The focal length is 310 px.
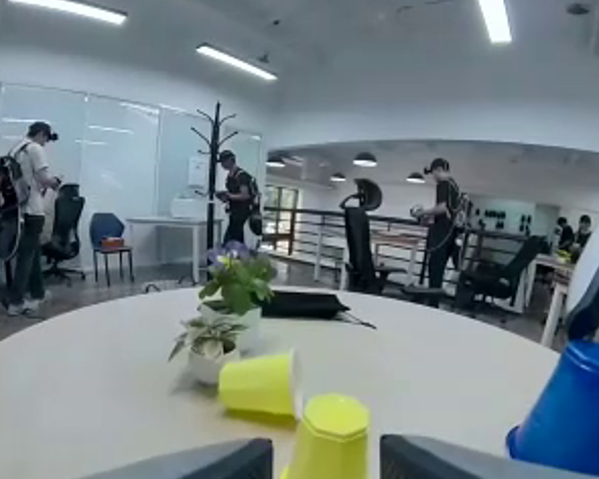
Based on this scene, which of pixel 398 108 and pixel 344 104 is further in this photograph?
pixel 344 104

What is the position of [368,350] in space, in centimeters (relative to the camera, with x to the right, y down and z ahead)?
(11.2, 17.9, 46.7)

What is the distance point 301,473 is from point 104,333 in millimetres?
416

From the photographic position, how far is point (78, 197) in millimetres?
3196

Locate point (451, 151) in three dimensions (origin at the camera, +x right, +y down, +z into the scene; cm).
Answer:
(229.9, -142.0, 439.2)

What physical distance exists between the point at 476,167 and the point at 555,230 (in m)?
1.515

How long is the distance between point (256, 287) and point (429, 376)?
27.6 centimetres

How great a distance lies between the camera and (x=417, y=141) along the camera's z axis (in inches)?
160.01

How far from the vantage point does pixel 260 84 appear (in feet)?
17.992

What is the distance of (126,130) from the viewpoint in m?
3.955

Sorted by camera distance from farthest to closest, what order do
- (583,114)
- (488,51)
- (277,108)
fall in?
1. (277,108)
2. (488,51)
3. (583,114)

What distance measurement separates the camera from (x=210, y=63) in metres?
4.735

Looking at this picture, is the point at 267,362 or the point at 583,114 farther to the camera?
the point at 583,114

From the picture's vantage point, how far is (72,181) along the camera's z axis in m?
3.475

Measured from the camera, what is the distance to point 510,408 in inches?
11.64

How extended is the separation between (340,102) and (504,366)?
4.940m

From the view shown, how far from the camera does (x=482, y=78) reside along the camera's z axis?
337.4cm

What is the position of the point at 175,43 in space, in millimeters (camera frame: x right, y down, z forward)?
(-1893, -3019, 4289)

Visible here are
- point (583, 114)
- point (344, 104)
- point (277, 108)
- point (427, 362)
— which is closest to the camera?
point (427, 362)

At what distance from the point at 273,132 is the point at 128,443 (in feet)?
19.143

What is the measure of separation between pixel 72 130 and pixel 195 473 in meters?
4.630

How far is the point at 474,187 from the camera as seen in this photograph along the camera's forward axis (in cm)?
432.5

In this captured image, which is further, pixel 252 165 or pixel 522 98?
pixel 252 165
